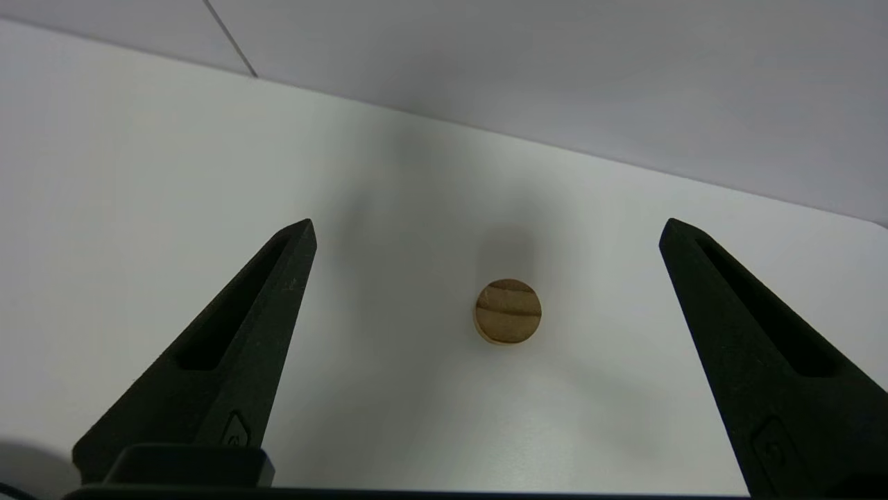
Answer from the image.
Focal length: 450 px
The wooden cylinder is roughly 3.5 cm across.
